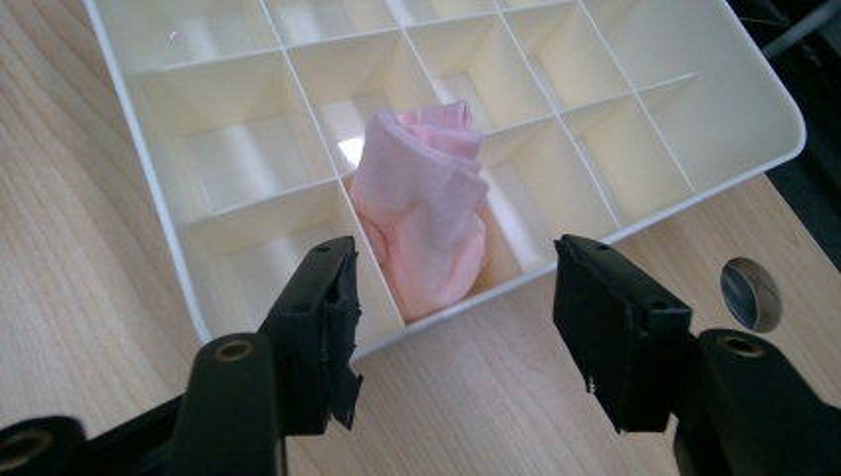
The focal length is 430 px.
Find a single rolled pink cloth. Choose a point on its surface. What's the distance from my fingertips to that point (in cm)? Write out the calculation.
Where the fingertips would meet: at (453, 263), depth ≈ 11.2 cm
Single rolled pink cloth: at (425, 213), depth ≈ 16.0 cm
Ahead = object depth - fingertip depth = 16.0 - 11.2 = 4.8 cm
Right of the fingertips ≈ -0.7 cm
Down from the fingertips ≈ -1.6 cm
Distance = √(ahead² + right² + down²) = √(4.8² + (-0.7)² + (-1.6)²) = 5.1 cm
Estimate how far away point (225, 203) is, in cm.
20.2
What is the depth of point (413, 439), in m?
0.195
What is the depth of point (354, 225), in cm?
17.3
